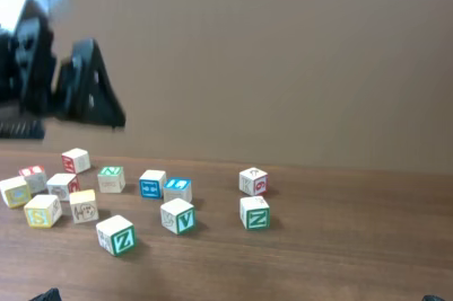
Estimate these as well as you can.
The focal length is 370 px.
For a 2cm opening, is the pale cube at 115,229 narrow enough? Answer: no
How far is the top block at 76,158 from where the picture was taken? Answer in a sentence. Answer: The camera is separated from the top block at 76,158 by 59.3cm.
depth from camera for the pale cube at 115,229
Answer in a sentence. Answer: In camera coordinates, the pale cube at 115,229 has a depth of 40.5cm.
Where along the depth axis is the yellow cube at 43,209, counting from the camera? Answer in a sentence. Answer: The depth of the yellow cube at 43,209 is 45.0cm.
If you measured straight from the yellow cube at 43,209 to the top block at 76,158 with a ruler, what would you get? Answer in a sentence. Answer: The distance separating the yellow cube at 43,209 and the top block at 76,158 is roughly 16.1cm.
